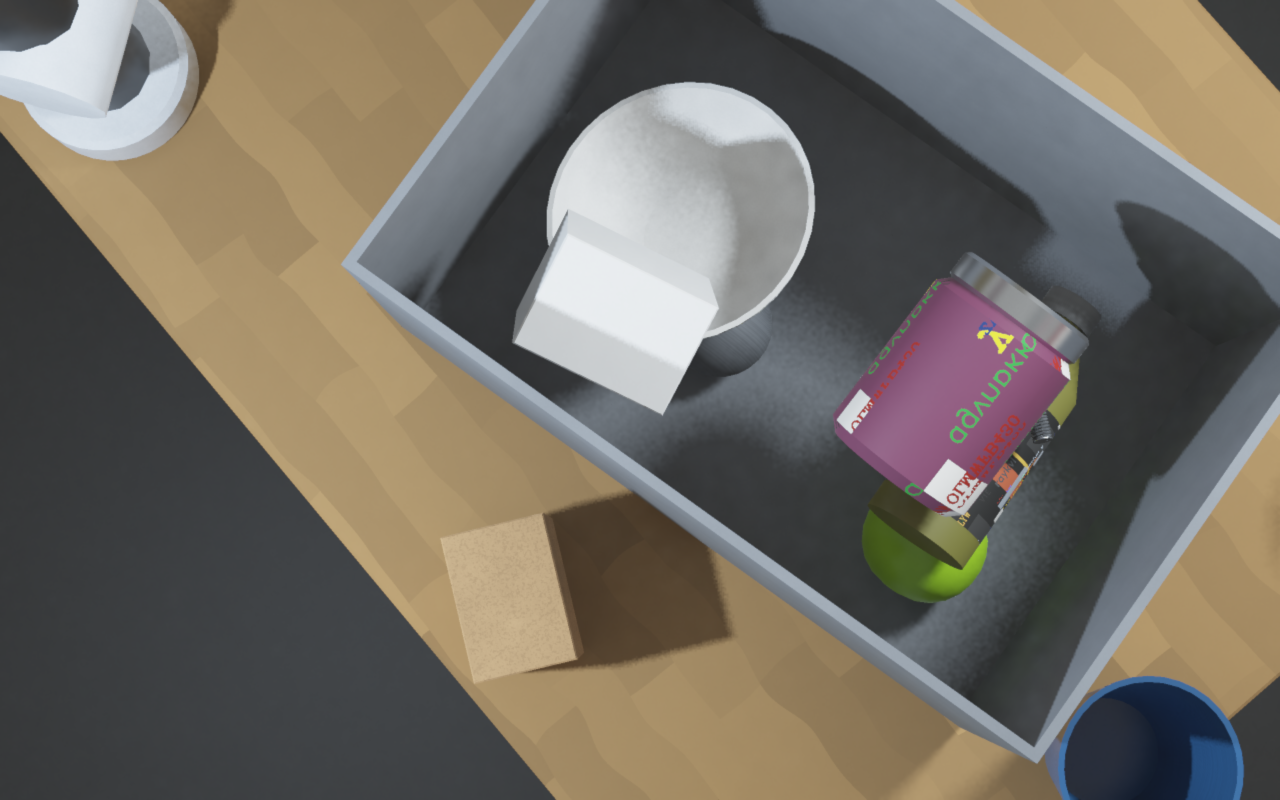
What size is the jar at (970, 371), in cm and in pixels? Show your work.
True size: about 10.5 cm
Edge pixels: (888, 479), (1030, 294)
Size in pixels = sqrt((1030 - 888)^2 + (479 - 294)^2) = 233 px
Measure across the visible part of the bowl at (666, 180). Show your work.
True size: about 13.5 cm
Edge pixels: (584, 130), (799, 261)
Size in pixels = sqrt((799 - 584)^2 + (261 - 130)^2) = 252 px
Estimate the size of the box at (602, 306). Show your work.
True size: about 8.5 cm
Edge pixels: (535, 273), (694, 352)
Size in pixels = sqrt((694 - 535)^2 + (352 - 273)^2) = 178 px
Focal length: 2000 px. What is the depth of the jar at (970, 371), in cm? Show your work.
Depth = focal length * true size / size in pixels = 2000 * 10.5 / 233 = 90.1 cm
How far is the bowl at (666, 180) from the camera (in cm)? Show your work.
Depth = focal length * true size / size in pixels = 2000 * 13.5 / 252 = 107.1 cm
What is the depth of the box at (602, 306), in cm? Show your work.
Depth = focal length * true size / size in pixels = 2000 * 8.5 / 178 = 95.5 cm
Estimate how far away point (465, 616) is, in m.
1.008
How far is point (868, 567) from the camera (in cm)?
110.4
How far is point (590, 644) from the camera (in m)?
1.104
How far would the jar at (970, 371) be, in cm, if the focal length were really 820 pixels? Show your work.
Depth = focal length * true size / size in pixels = 820 * 10.5 / 233 = 37.0 cm
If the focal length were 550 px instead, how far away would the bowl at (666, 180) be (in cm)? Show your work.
Depth = focal length * true size / size in pixels = 550 * 13.5 / 252 = 29.5 cm
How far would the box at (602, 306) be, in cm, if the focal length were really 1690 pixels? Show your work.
Depth = focal length * true size / size in pixels = 1690 * 8.5 / 178 = 80.7 cm
